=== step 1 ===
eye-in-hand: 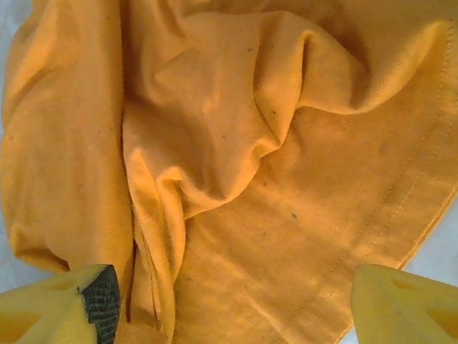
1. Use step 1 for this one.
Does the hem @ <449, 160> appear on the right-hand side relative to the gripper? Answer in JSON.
{"result": true}
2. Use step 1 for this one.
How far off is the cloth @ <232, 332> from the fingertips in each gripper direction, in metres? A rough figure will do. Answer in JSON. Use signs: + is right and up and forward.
{"right_m": 0.00, "up_m": -0.12, "forward_m": 0.08}
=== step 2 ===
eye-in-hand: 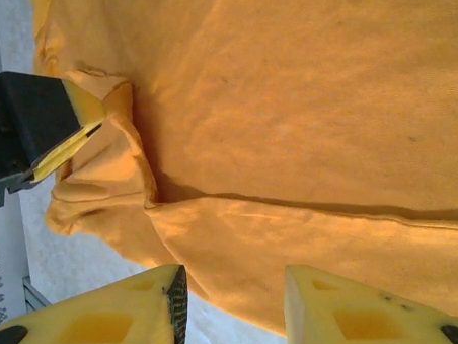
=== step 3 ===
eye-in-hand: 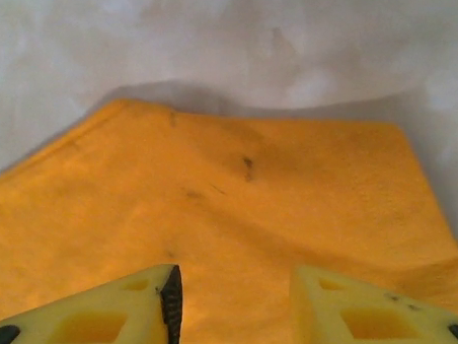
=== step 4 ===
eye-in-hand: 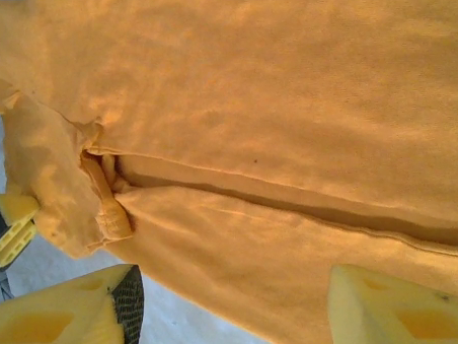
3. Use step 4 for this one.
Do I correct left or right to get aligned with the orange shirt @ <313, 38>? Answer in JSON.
{"result": "right"}
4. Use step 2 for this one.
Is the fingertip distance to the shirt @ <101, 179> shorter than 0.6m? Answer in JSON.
{"result": true}
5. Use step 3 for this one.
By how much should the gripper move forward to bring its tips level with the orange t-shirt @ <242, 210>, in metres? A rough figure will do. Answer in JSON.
{"result_m": 0.07}
